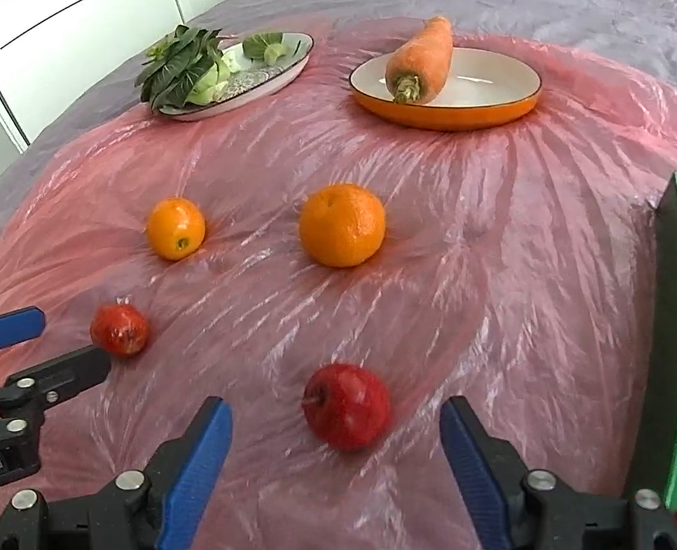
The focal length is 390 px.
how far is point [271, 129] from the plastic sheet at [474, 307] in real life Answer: Around 21.9 centimeters.
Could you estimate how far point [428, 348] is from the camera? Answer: Around 15.7 centimeters.
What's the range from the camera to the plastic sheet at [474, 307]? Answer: Around 16.3 centimeters.
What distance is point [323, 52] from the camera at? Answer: Around 39.8 centimeters.
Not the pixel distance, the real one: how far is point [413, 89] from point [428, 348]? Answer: Around 20.4 centimeters.
